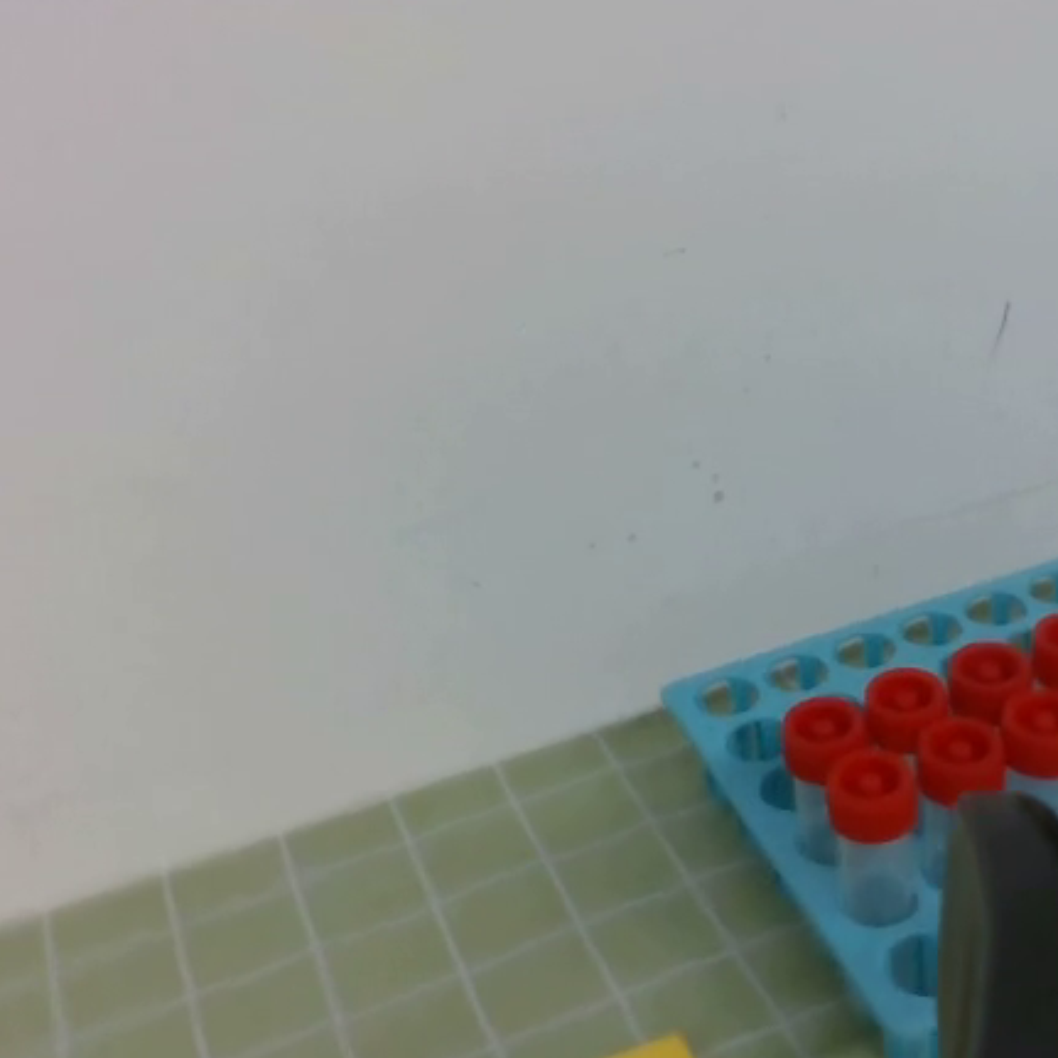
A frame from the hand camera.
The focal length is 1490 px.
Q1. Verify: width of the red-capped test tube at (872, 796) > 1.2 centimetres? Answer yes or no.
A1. yes

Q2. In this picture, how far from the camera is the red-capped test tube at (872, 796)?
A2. The estimated depth of the red-capped test tube at (872, 796) from the camera is 51.8 centimetres.

